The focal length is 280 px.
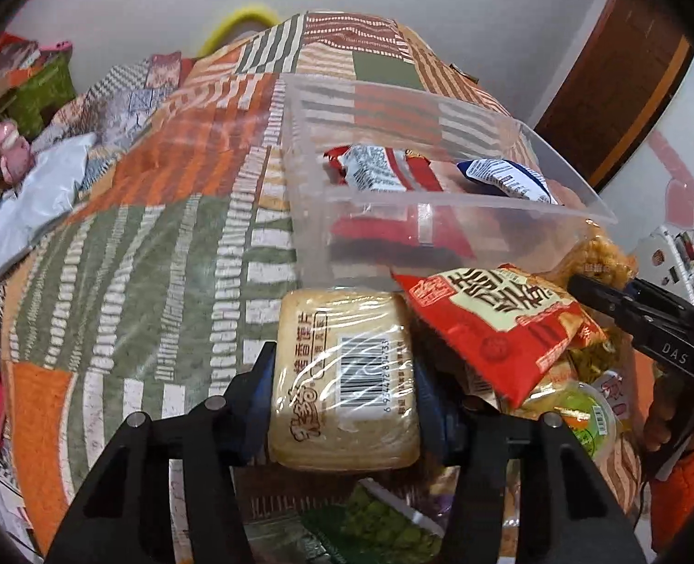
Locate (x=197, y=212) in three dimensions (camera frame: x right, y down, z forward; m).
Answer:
(-0.101, -0.046, 0.168)

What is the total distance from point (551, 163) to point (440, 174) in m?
0.124

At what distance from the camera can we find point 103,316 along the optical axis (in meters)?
0.116

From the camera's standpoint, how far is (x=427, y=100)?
0.701 feet

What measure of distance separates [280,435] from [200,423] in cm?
2.7

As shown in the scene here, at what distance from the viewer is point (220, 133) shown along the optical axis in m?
0.238

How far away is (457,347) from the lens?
8.1 cm

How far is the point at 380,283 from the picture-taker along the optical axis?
0.145 meters

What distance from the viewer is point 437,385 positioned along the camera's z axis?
3.44 inches

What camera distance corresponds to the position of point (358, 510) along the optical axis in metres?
0.082

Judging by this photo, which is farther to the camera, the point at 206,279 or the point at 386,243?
the point at 206,279

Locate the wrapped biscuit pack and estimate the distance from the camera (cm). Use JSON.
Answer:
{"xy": [345, 381], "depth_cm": 9.2}

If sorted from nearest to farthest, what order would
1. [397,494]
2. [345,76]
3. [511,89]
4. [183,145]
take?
1. [397,494]
2. [183,145]
3. [345,76]
4. [511,89]

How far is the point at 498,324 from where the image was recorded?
0.292ft

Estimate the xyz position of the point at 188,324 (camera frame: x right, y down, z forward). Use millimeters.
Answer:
(-85, 23, 135)

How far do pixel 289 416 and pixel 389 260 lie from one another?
8.1 centimetres

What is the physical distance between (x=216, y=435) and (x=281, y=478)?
0.061 m

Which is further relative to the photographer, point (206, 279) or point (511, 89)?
point (511, 89)
